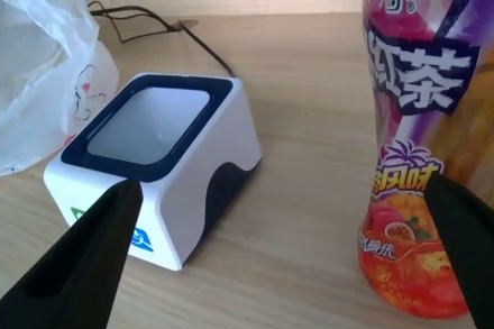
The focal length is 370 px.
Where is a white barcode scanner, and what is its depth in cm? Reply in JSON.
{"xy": [182, 158], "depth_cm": 19.3}
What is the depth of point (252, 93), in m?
0.34
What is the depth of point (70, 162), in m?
0.21
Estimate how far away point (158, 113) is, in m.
0.24
